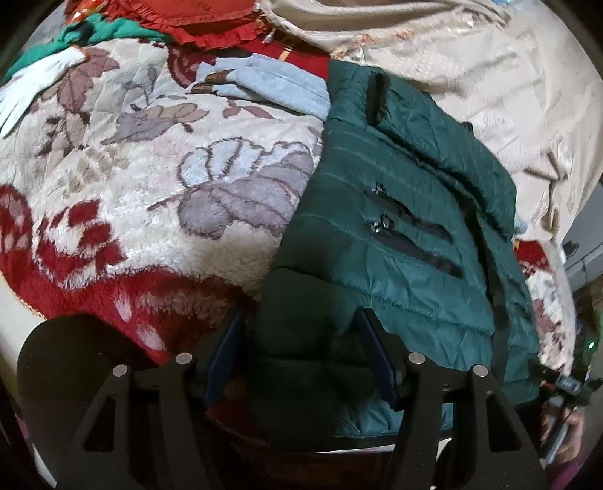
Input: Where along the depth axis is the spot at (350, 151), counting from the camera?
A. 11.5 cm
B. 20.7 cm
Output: B
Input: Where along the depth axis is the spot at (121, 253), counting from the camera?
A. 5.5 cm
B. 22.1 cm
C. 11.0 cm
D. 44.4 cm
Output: C
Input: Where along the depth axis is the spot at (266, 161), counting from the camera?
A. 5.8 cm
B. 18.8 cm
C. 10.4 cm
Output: B
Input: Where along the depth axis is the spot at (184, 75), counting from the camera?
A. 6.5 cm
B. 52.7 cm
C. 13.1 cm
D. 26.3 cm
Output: D
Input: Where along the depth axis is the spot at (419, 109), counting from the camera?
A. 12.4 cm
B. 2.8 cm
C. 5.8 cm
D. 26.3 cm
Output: D
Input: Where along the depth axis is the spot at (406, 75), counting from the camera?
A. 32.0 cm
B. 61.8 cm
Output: A
